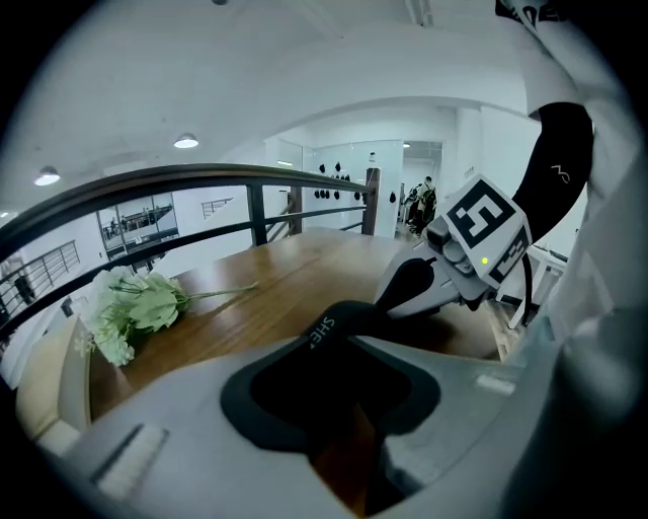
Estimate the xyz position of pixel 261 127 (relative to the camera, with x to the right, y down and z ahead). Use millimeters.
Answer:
(-1216, -2523, 2193)

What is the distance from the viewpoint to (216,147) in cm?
280.7

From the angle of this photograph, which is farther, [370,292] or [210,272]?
[210,272]

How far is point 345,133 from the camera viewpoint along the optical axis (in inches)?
120.75

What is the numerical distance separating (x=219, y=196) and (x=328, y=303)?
549.3 cm

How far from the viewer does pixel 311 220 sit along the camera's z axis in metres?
4.304

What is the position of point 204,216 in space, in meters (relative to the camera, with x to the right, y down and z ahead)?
(-4.253, -1.565, 4.364)

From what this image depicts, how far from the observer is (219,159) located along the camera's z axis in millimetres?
3095

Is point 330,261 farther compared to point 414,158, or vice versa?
point 414,158

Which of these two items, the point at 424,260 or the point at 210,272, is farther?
the point at 210,272

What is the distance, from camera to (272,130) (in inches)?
86.85

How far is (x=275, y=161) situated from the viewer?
2.982 metres

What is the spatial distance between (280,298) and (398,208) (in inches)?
152.50

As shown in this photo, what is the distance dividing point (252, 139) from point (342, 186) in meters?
2.906

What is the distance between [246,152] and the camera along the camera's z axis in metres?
2.814

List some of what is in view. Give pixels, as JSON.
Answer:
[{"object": "case", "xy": [61, 379]}]

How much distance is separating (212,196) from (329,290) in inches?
231.93

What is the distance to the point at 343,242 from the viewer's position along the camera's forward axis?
0.519m
